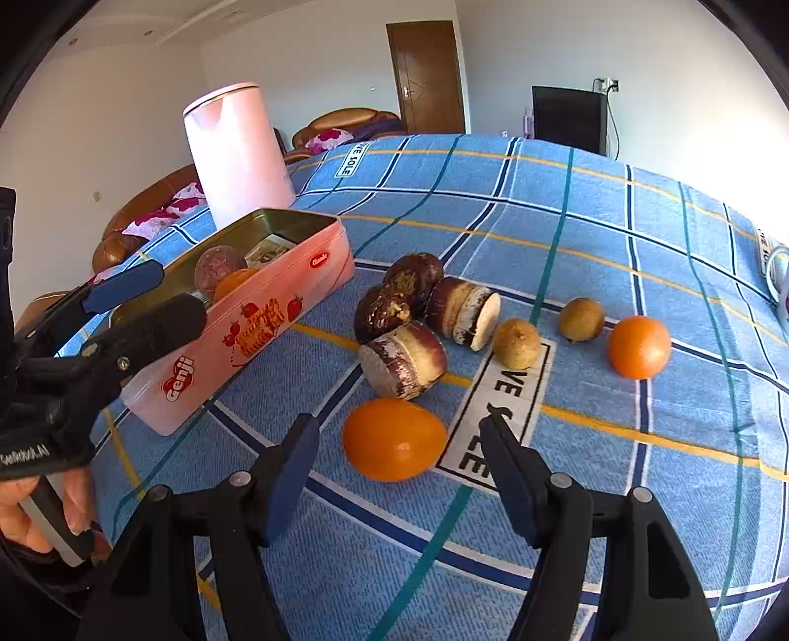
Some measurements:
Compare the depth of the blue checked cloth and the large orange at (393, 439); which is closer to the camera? Going with the large orange.
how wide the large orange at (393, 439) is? Probably around 1.6 in.
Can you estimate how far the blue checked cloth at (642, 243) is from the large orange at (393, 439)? ~11.9 in
